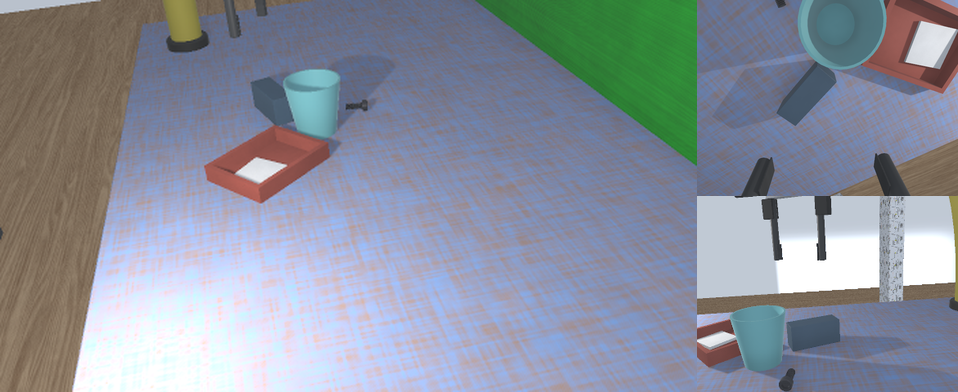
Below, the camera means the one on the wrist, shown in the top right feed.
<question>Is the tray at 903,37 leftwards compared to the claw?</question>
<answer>No</answer>
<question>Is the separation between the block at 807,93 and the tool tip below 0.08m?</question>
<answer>No</answer>
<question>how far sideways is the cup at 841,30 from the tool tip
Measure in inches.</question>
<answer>Right: 1.1in</answer>
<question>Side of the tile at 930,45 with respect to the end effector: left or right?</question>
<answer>Right</answer>
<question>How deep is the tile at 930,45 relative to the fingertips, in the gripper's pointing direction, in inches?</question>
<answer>5.9in</answer>
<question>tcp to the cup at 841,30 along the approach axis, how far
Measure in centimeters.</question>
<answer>15.4cm</answer>
